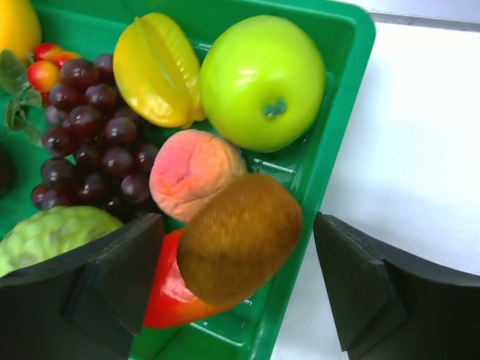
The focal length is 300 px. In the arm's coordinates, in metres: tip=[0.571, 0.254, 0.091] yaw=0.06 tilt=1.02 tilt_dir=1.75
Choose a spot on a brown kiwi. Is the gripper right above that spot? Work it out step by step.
Brown kiwi: pixel (240, 235)
Spot straight below the gripper: (232, 216)
Error right in the picture ≈ 0.010 m
Error up in the picture ≈ -0.009 m
Picture right, in the arm's axes = (cos(yaw), sin(yaw)) = (cos(0.06), sin(0.06)) = (0.998, 0.060)
Picture up, in the arm's axes = (-sin(yaw), cos(yaw)) = (-0.060, 0.998)
Move = error right × picture right + error up × picture up = 0.010 × (0.998, 0.060) + (-0.009) × (-0.060, 0.998) = (0.011, -0.008) m
New position = tip + move = (0.571, 0.254) + (0.011, -0.008) = (0.582, 0.246) m
Distance to move = √(0.011² + (-0.008)²) = 0.014 m
Lined up (within 0.02 m)? 0.014 < 0.02, so yes
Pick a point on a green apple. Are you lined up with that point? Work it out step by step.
Green apple: pixel (262, 79)
Spot straight below the gripper: (232, 216)
Error right in the picture ≈ 0.016 m
Error up in the picture ≈ 0.070 m
Picture right, in the arm's axes = (cos(yaw), sin(yaw)) = (cos(0.06), sin(0.06)) = (0.998, 0.060)
Picture up, in the arm's axes = (-sin(yaw), cos(yaw)) = (-0.060, 0.998)
Move = error right × picture right + error up × picture up = 0.016 × (0.998, 0.060) + 0.070 × (-0.060, 0.998) = (0.012, 0.071) m
New position = tip + move = (0.571, 0.254) + (0.012, 0.071) = (0.583, 0.325) m
Distance to move = √(0.012² + 0.071²) = 0.072 m
Lined up (within 0.02 m)? 0.072 ≥ 0.02, so no
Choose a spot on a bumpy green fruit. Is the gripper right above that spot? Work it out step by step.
Bumpy green fruit: pixel (52, 233)
Spot straight below the gripper: (232, 216)
Error right in the picture ≈ -0.090 m
Error up in the picture ≈ -0.010 m
Picture right, in the arm's axes = (cos(yaw), sin(yaw)) = (cos(0.06), sin(0.06)) = (0.998, 0.060)
Picture up, in the arm's axes = (-sin(yaw), cos(yaw)) = (-0.060, 0.998)
Move = error right × picture right + error up × picture up = -0.090 × (0.998, 0.060) + (-0.010) × (-0.060, 0.998) = (-0.089, -0.015) m
New position = tip + move = (0.571, 0.254) + (-0.089, -0.015) = (0.482, 0.239) m
Distance to move = √((-0.089)² + (-0.015)²) = 0.090 m
Lined up (within 0.02 m)? 0.090 ≥ 0.02, so no
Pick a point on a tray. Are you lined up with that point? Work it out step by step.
Tray: pixel (345, 45)
Spot straight below the gripper: (232, 216)
Error right in the picture ≈ 0.064 m
Error up in the picture ≈ 0.101 m
Picture right, in the arm's axes = (cos(yaw), sin(yaw)) = (cos(0.06), sin(0.06)) = (0.998, 0.060)
Picture up, in the arm's axes = (-sin(yaw), cos(yaw)) = (-0.060, 0.998)
Move = error right × picture right + error up × picture up = 0.064 × (0.998, 0.060) + 0.101 × (-0.060, 0.998) = (0.058, 0.105) m
New position = tip + move = (0.571, 0.254) + (0.058, 0.105) = (0.629, 0.359) m
Distance to move = √(0.058² + 0.105²) = 0.120 m
Lined up (within 0.02 m)? 0.120 ≥ 0.02, so no
